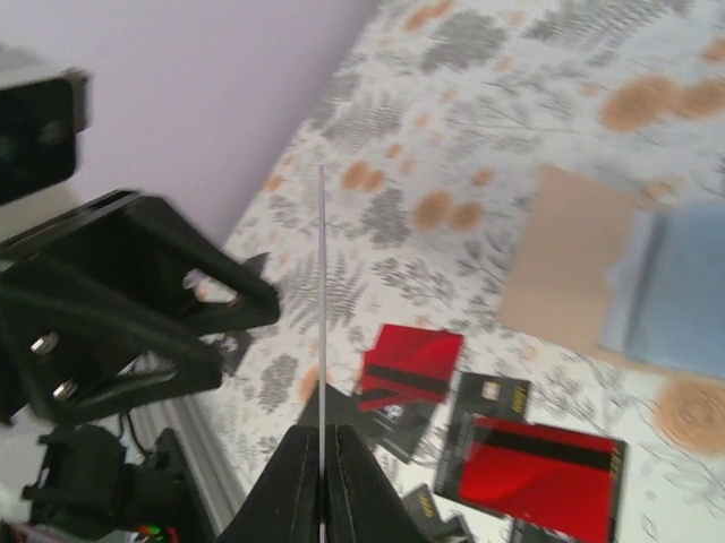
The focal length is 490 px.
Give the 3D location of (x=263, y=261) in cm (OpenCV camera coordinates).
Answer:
(-13.0, -1.2, 62.2)

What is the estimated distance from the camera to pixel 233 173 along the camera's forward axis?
0.73 metres

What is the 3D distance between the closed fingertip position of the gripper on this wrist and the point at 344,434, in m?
0.01

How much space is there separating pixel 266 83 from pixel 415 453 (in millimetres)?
579

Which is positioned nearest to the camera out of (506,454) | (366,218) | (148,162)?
(506,454)

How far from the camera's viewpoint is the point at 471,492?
1.017ft

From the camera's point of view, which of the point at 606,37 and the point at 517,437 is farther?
the point at 606,37

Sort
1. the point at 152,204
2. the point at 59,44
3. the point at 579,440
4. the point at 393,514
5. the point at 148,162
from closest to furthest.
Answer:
the point at 393,514 → the point at 152,204 → the point at 579,440 → the point at 59,44 → the point at 148,162

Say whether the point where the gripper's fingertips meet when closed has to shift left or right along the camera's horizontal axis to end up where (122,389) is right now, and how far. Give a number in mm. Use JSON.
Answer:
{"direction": "left", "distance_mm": 79}

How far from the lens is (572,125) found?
39.3cm

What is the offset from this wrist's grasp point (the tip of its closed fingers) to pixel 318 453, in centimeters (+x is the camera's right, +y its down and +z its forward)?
(-0.1, -0.3, -1.1)

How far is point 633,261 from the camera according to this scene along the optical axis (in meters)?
0.31

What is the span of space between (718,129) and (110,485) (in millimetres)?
535

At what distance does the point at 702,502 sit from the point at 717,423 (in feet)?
0.12

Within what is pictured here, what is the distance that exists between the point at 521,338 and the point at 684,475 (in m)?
0.12

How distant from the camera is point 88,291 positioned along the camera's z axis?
0.517ft

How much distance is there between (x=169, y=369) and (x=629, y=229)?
284 mm

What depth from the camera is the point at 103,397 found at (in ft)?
0.55

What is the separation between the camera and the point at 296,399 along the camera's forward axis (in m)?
0.46

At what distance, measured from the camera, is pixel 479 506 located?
0.30m

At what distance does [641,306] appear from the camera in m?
0.29

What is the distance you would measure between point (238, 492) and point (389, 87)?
489 mm

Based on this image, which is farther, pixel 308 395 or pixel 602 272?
pixel 308 395

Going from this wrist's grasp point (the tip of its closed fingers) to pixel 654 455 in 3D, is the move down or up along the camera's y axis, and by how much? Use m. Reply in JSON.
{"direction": "down", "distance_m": 0.060}

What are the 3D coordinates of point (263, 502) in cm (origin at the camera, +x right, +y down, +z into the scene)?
(-1.3, 3.0, 6.1)

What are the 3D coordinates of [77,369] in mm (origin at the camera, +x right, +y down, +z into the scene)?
(-107, 37, 172)

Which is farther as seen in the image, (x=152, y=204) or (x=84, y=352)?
(x=152, y=204)
